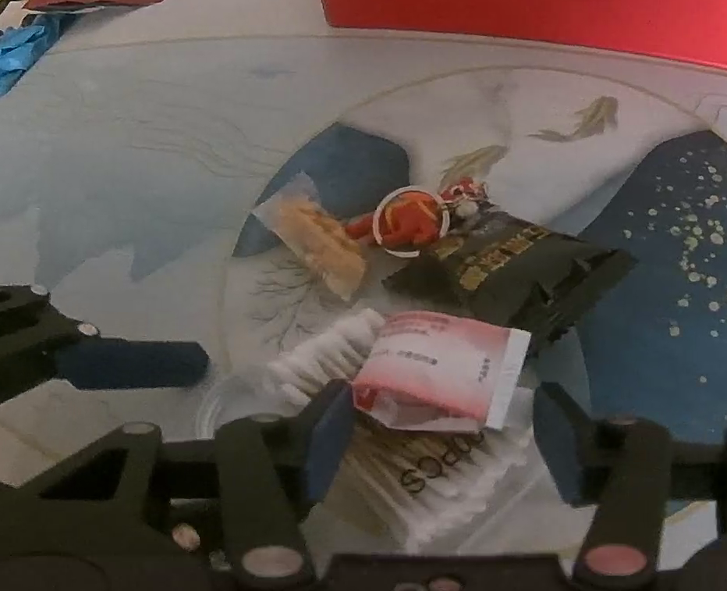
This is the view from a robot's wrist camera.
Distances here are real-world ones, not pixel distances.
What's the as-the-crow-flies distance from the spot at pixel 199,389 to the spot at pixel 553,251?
14.0 centimetres

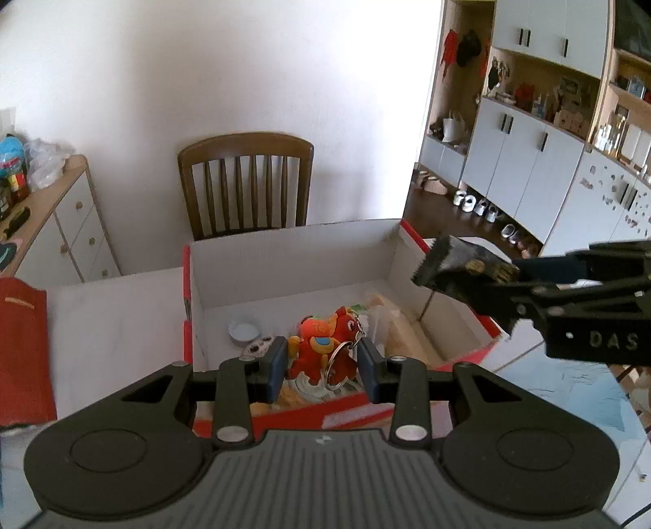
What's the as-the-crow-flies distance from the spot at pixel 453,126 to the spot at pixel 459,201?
74.6 centimetres

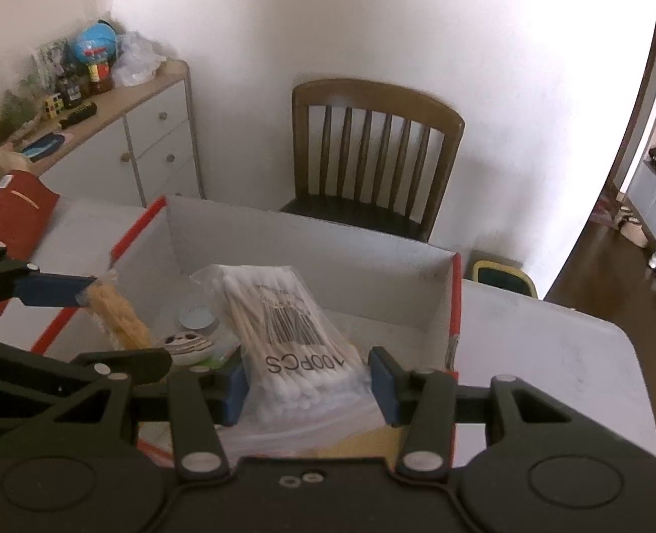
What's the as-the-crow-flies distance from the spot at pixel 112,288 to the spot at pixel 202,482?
15.9 centimetres

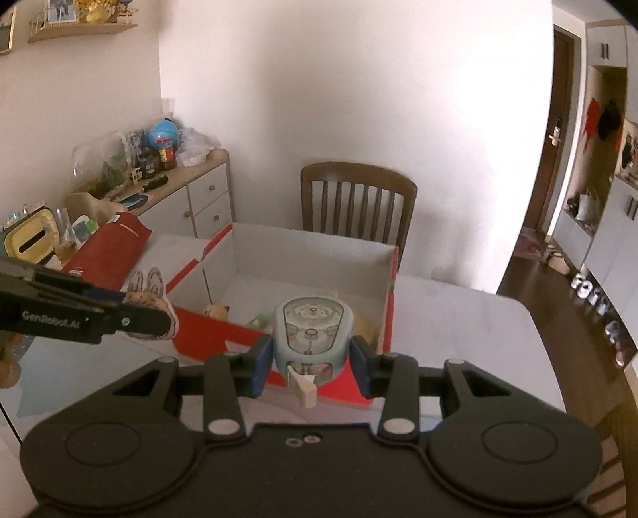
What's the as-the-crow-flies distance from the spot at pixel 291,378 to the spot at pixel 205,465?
8.3 centimetres

